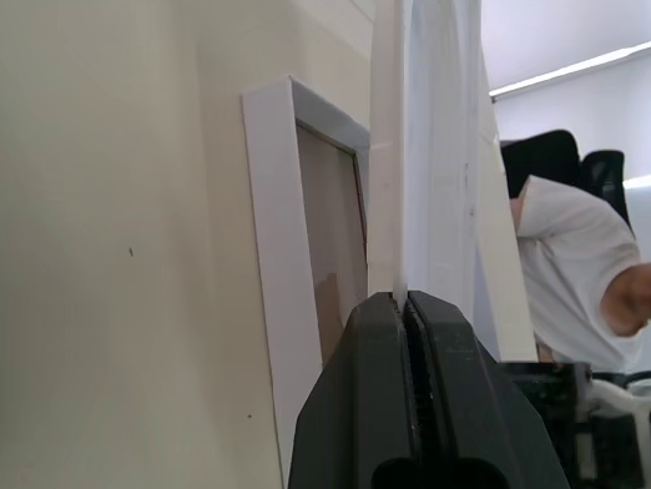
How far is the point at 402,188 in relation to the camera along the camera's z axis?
10.3 cm

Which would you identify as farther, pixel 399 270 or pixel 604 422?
pixel 604 422

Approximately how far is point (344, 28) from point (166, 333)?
0.805 ft

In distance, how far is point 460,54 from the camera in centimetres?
15.4

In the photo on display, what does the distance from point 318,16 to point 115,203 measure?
197 mm

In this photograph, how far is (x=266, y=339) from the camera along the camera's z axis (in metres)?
0.186

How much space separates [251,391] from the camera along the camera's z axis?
173 mm

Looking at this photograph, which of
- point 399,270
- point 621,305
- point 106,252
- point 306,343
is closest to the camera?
point 399,270

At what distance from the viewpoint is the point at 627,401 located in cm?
21.3

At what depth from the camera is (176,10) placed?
18.2 centimetres

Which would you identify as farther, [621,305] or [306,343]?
[621,305]

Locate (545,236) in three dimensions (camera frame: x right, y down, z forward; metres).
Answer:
(0.438, -0.016, 0.953)

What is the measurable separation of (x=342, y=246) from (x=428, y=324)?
17.6 centimetres

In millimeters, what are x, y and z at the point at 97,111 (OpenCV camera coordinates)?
(-65, -38, 144)

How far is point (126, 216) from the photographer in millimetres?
144

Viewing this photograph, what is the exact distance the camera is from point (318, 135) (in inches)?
9.79

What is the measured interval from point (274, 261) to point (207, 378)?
2.13 inches

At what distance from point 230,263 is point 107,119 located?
61 millimetres

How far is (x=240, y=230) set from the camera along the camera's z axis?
18.7cm

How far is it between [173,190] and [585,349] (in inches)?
38.64

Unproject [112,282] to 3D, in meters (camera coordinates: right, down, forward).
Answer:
(-0.058, 0.010, 0.135)

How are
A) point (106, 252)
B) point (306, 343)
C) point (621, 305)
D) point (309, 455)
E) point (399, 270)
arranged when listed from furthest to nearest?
1. point (621, 305)
2. point (306, 343)
3. point (106, 252)
4. point (399, 270)
5. point (309, 455)
